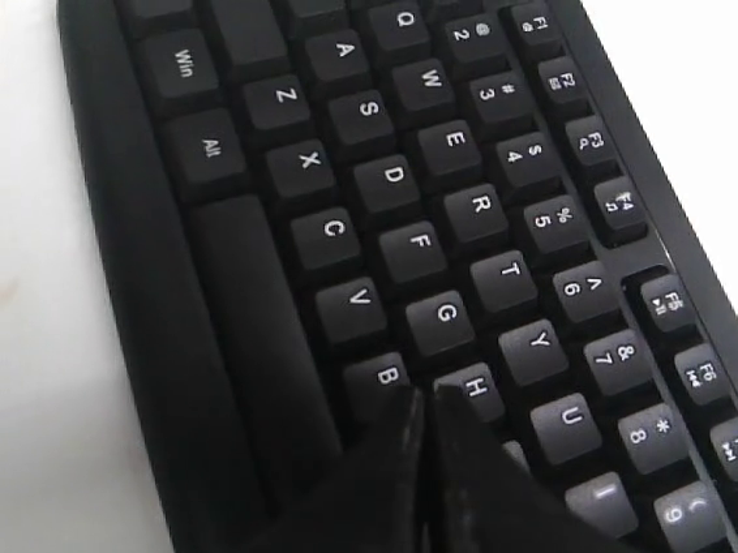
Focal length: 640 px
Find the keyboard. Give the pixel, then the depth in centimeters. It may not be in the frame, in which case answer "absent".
(391, 171), 15.9 cm
